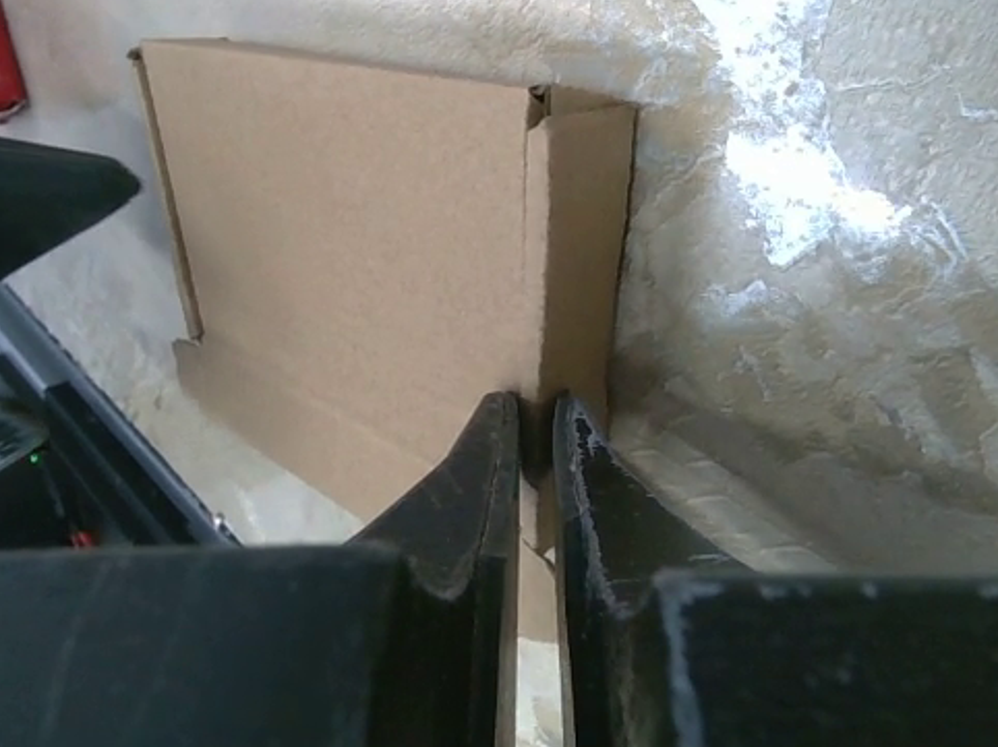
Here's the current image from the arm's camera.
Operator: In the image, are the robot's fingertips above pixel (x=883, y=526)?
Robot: Yes.
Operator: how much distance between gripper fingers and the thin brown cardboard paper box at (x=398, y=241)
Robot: 0.043 meters, roughly.
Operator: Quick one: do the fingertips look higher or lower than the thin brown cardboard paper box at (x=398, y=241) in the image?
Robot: The fingertips are lower in the image.
